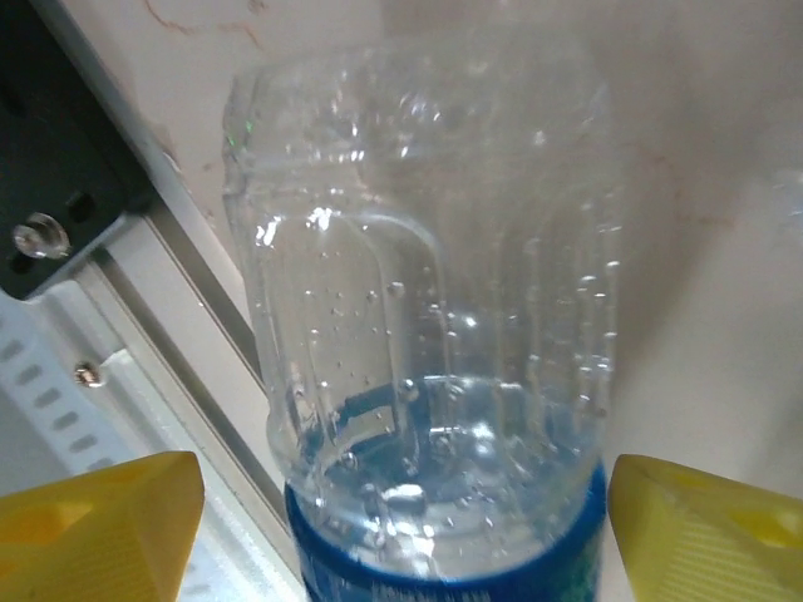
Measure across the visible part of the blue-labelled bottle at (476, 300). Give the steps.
Actual size ≈ 9.1 cm
Edges: (250, 300), (615, 300)
Size in the image = 615 - 250 = 365 px
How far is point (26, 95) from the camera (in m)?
0.13
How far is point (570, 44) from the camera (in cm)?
9.5
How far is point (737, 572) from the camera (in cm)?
6.1
